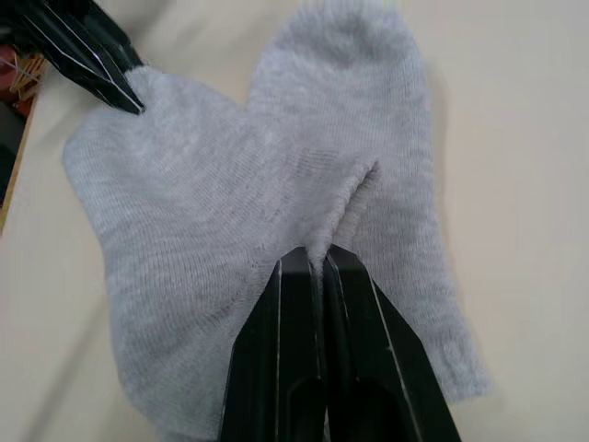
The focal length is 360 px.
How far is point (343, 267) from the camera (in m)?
0.079
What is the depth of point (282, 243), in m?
0.108
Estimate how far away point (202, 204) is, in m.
0.125
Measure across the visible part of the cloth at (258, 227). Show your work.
Actual size ≈ 10.3 cm
Opposite edges: (104, 259), (433, 192)
Apparent size = √((433 − 104)² + (259 − 192)²) = 336 px
